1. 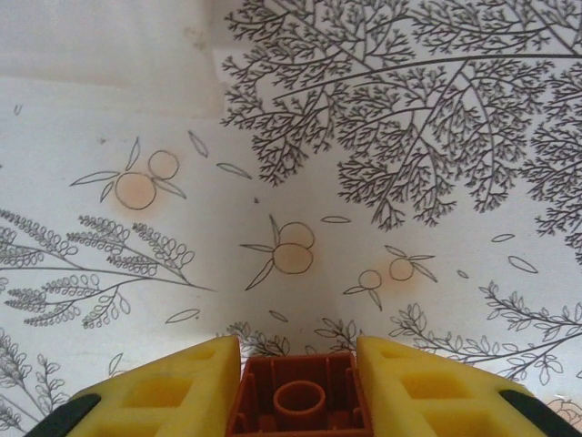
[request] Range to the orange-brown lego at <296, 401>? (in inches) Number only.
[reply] 4
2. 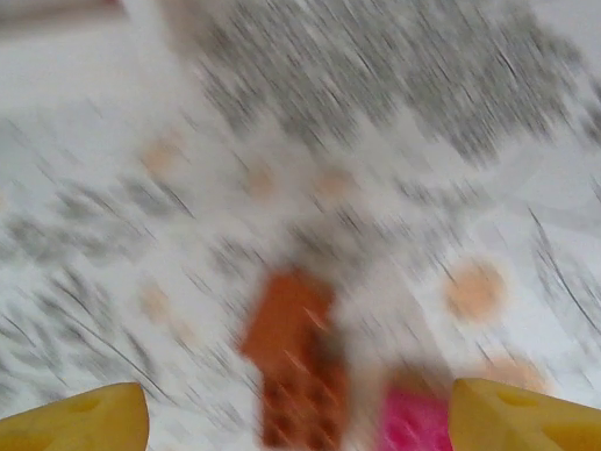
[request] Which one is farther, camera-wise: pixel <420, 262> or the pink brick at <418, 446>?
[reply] pixel <420, 262>
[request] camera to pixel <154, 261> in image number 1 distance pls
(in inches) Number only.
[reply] 4
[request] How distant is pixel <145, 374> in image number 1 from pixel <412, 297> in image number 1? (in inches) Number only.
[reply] 3
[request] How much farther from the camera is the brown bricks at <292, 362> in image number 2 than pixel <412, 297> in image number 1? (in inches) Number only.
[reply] 2
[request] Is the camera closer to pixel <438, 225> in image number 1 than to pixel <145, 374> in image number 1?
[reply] No
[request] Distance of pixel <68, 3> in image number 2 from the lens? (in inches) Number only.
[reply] 8
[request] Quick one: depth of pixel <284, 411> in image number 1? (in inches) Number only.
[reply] 3
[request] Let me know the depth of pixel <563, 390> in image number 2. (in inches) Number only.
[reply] 6
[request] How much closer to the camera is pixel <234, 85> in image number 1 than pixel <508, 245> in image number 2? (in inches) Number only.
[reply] 3
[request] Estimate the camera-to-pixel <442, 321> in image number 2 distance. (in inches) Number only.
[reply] 7
